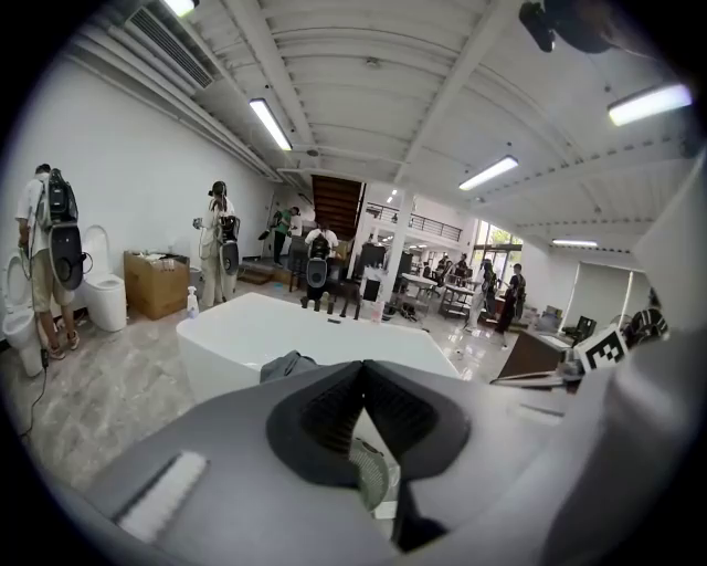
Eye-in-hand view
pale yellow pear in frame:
0
